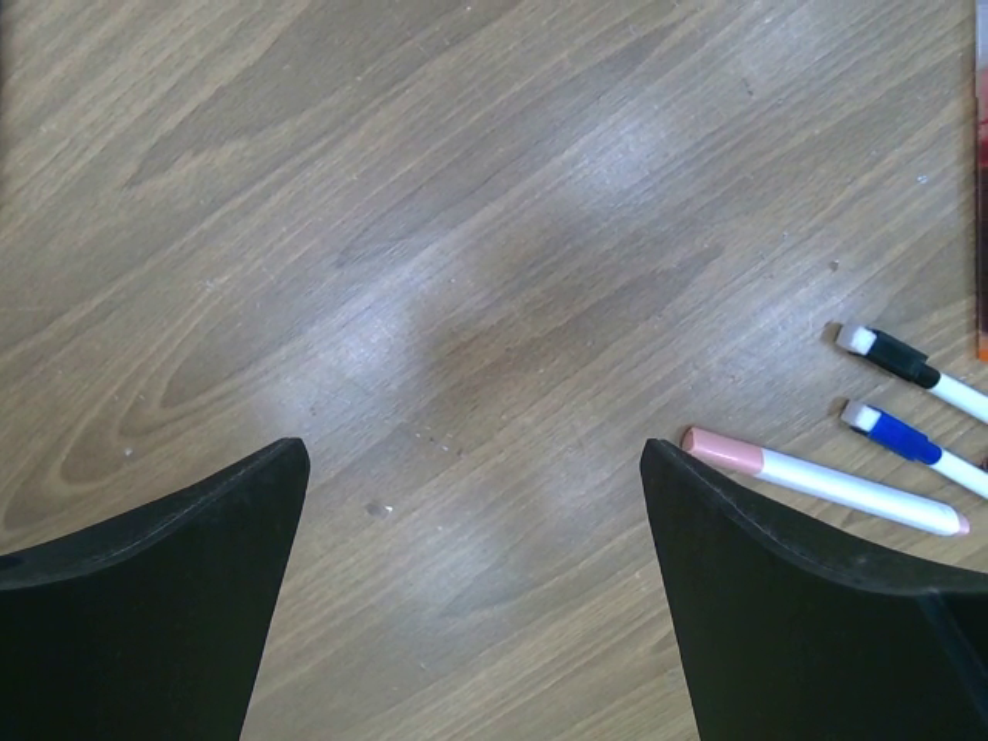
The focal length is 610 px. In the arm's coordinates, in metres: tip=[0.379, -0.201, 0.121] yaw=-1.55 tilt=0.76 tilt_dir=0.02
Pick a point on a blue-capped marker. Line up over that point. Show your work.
Blue-capped marker: pixel (869, 420)
Spot straight below the gripper: (483, 395)
Error right in the picture ≈ 0.153 m
Error up in the picture ≈ -0.009 m
Picture right, in the arm's axes = (cos(yaw), sin(yaw)) = (cos(-1.55), sin(-1.55)) = (0.021, -1.000)
Picture up, in the arm's axes = (-sin(yaw), cos(yaw)) = (1.000, 0.021)
Move = error right × picture right + error up × picture up = 0.153 × (0.021, -1.000) + (-0.009) × (1.000, 0.021) = (-0.006, -0.153) m
New position = tip + move = (0.379, -0.201) + (-0.006, -0.153) = (0.373, -0.354) m
Distance to move = √((-0.006)² + (-0.153)²) = 0.153 m
Lined up before the move (within 0.02 m)? 0.153 ≥ 0.02, so no
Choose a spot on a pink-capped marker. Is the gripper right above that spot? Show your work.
Pink-capped marker: pixel (805, 477)
Spot straight below the gripper: (483, 395)
Error right in the picture ≈ 0.131 m
Error up in the picture ≈ -0.034 m
Picture right, in the arm's axes = (cos(yaw), sin(yaw)) = (cos(-1.55), sin(-1.55)) = (0.021, -1.000)
Picture up, in the arm's axes = (-sin(yaw), cos(yaw)) = (1.000, 0.021)
Move = error right × picture right + error up × picture up = 0.131 × (0.021, -1.000) + (-0.034) × (1.000, 0.021) = (-0.031, -0.132) m
New position = tip + move = (0.379, -0.201) + (-0.031, -0.132) = (0.348, -0.333) m
Distance to move = √((-0.031)² + (-0.132)²) = 0.136 m
Lined up (within 0.02 m)? 0.136 ≥ 0.02, so no
